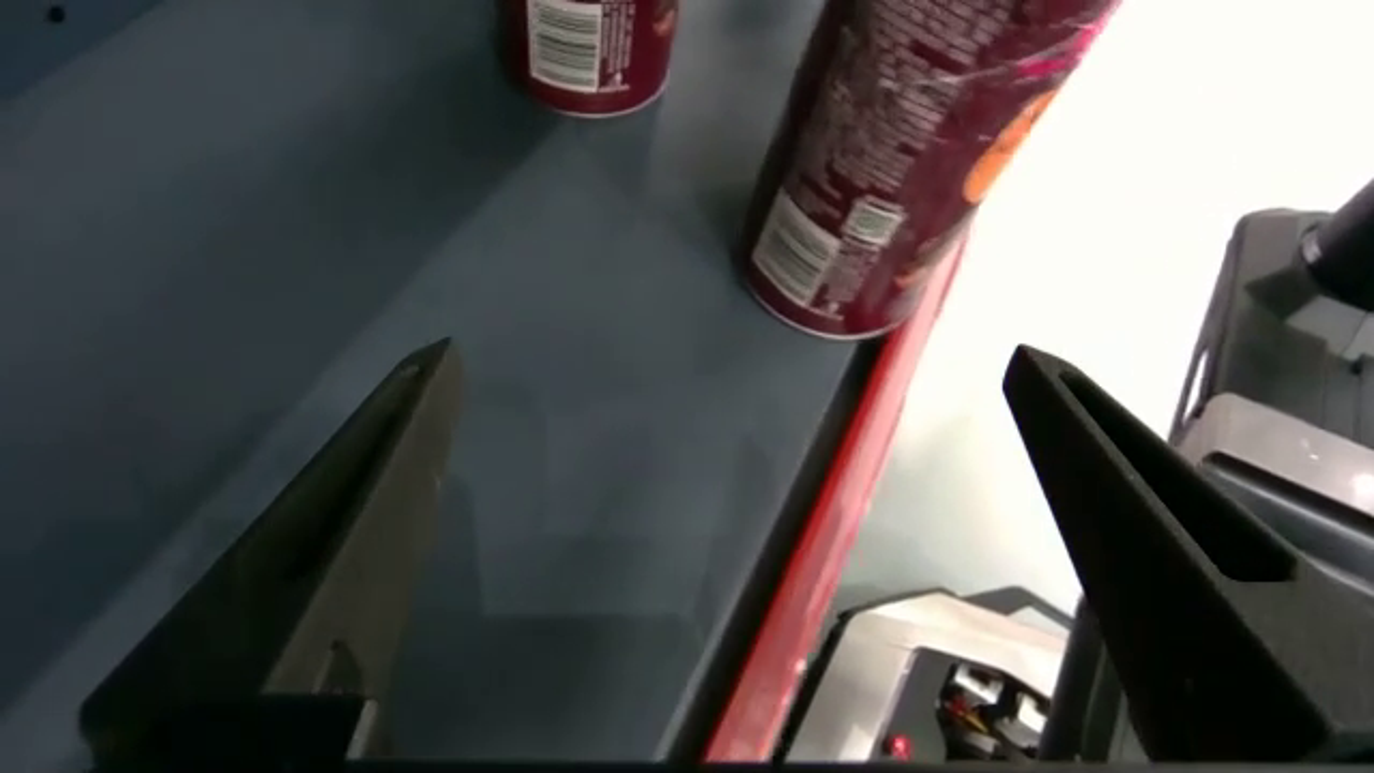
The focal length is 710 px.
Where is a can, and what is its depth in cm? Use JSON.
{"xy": [932, 76], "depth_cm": 15.4}
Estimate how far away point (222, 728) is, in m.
0.063
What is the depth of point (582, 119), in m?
0.268
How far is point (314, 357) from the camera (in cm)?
20.9
